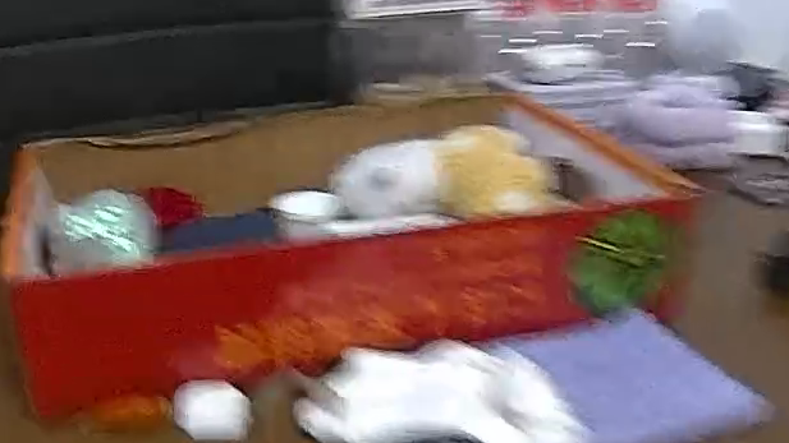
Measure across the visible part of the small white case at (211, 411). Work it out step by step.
Physical span ≈ 3.4 cm
Edges: (171, 411), (252, 411)
Span in the image = 252 − 171 = 81 px
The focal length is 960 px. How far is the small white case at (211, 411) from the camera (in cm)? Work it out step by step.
Depth = focal length × physical span / span in the image = 960 × 3.4 / 81 = 40.3 cm
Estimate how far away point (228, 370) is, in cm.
41.6
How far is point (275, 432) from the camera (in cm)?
39.3
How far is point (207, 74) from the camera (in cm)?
63.7
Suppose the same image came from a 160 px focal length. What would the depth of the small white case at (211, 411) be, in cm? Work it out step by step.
Depth = focal length × physical span / span in the image = 160 × 3.4 / 81 = 6.7 cm
